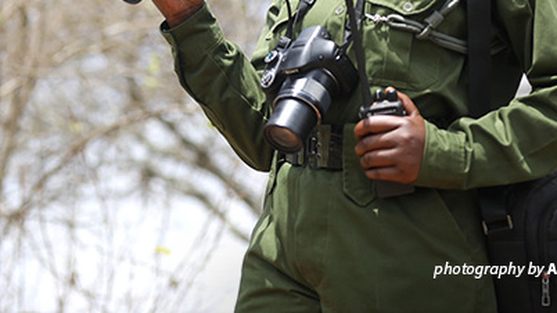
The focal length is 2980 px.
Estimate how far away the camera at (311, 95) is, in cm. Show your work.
Endpoints: (344, 47), (265, 134)
Actual size ≈ 16.2 cm
Size in the image = √((344 − 265)² + (134 − 47)²) = 118 px
Distance = focal length × actual size ÷ size in the image = 2980 × 16.2 ÷ 118 = 409.1 cm
